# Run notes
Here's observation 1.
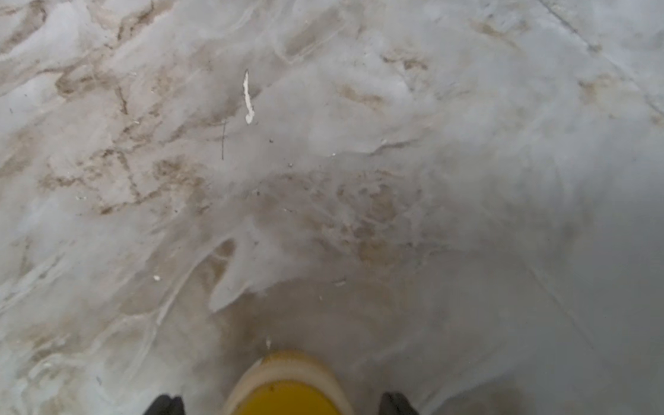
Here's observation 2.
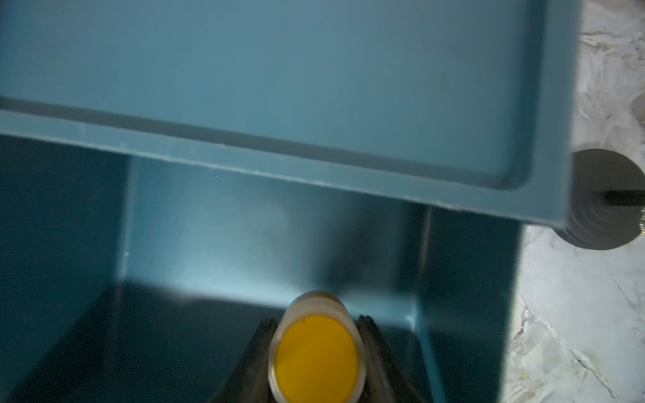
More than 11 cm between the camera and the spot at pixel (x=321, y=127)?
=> No
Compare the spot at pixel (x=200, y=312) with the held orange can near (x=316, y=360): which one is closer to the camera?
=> The held orange can near (x=316, y=360)
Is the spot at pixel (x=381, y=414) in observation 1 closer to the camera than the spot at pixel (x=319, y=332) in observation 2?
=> No
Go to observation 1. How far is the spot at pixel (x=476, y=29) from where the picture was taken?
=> 15 cm
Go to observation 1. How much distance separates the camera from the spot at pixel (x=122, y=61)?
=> 14 cm
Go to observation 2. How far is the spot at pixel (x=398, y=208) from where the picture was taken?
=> 13 cm
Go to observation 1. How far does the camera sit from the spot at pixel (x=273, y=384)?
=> 10 cm
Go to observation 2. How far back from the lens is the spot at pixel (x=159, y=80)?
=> 7 cm
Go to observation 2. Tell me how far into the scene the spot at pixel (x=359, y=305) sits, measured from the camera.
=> 13 cm
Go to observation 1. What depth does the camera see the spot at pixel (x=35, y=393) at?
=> 11 cm
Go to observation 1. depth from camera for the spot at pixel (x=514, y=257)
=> 13 cm
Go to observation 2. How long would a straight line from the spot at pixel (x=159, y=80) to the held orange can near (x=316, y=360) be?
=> 9 cm
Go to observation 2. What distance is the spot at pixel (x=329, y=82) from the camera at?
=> 6 cm
